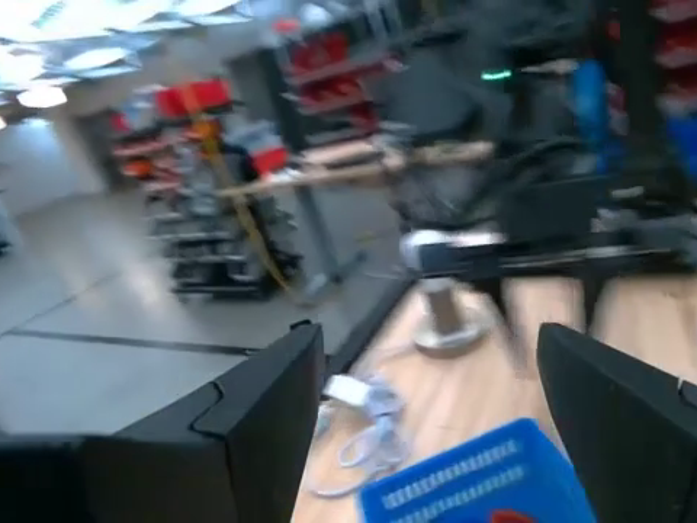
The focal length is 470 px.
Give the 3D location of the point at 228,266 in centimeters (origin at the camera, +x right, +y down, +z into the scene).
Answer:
(-78.9, 3.4, 322.2)

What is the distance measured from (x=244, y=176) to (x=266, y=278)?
0.771 metres

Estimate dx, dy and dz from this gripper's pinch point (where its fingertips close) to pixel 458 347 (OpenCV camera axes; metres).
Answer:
(0.116, 0.087, 0.463)

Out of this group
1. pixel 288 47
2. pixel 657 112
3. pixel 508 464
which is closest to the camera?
pixel 508 464

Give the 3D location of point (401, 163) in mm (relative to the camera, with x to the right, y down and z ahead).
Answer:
(238, -433, 2070)

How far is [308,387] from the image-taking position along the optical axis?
93 millimetres

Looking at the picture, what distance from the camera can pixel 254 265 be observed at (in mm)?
3131

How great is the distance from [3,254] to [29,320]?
1.667 m

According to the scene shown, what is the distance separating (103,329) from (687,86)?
4624mm

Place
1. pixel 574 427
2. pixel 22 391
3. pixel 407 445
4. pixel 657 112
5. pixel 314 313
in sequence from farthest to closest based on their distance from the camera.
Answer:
1. pixel 22 391
2. pixel 314 313
3. pixel 657 112
4. pixel 407 445
5. pixel 574 427

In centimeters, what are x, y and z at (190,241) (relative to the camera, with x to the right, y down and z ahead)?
(-106.6, -13.3, 332.1)

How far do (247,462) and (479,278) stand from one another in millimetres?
263

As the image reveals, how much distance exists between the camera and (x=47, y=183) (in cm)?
559.4

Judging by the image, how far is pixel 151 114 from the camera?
2986mm

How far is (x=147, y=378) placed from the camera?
8.846 ft

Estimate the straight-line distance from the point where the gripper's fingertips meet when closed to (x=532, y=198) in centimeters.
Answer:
19.3

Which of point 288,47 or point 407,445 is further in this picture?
point 288,47

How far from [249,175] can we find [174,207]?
76.8 cm

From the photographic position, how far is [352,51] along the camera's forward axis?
478.2 cm

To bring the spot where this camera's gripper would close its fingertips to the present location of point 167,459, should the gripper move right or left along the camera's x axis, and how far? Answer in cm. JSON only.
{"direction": "left", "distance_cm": 3.8}

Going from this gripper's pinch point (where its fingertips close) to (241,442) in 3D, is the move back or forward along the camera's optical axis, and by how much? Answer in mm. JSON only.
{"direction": "back", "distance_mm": 44}

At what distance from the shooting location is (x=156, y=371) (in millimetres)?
2756

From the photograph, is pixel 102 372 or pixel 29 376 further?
pixel 29 376

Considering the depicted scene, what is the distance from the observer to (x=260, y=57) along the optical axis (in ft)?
17.290

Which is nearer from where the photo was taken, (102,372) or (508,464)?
(508,464)

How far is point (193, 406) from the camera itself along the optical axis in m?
0.070

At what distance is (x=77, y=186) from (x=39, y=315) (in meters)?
1.861
